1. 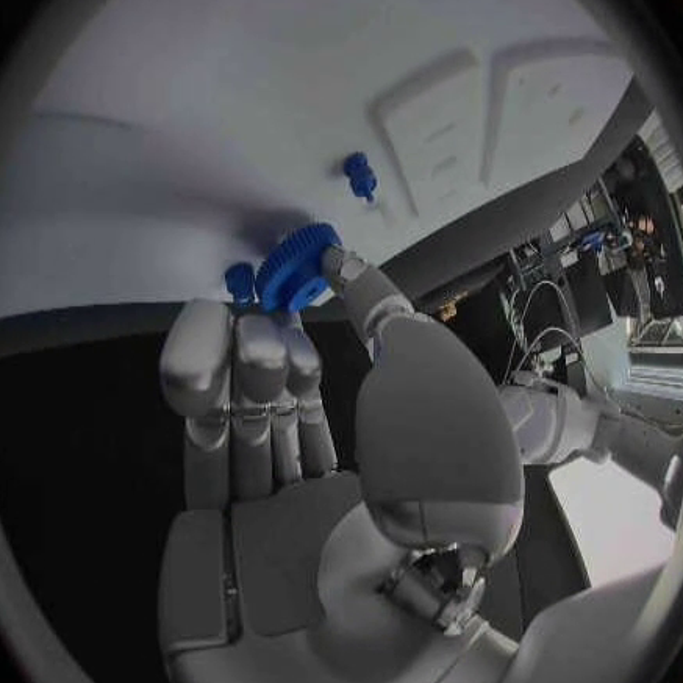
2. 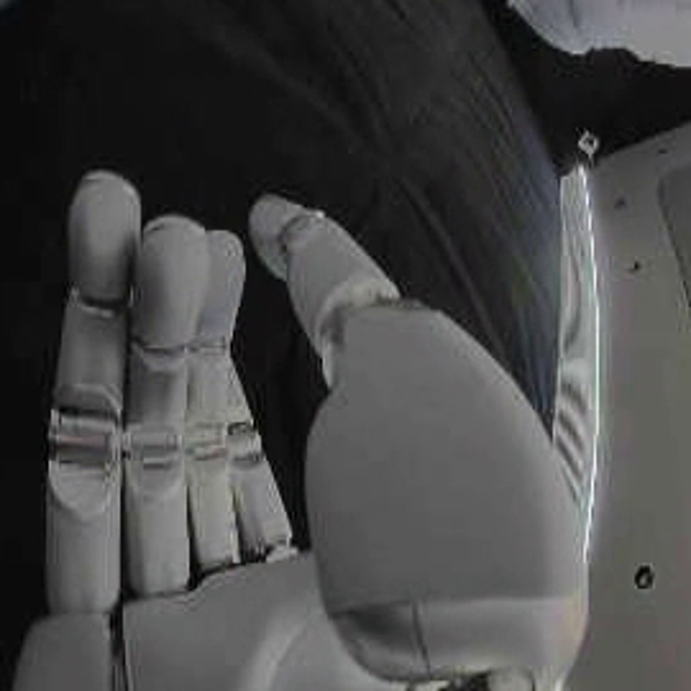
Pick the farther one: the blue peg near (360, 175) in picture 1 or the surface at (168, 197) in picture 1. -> The blue peg near (360, 175) in picture 1
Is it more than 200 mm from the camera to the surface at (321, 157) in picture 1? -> Nope
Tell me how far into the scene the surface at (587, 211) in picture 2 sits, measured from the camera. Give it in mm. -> Approximately 2366 mm
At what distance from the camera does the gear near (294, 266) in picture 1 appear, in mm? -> Approximately 113 mm
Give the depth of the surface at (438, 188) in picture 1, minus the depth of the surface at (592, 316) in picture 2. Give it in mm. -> -2009 mm
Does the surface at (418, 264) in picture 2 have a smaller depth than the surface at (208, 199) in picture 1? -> Nope
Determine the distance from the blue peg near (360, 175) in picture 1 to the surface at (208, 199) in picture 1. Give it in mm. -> Approximately 74 mm
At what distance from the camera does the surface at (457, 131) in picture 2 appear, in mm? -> Approximately 1400 mm
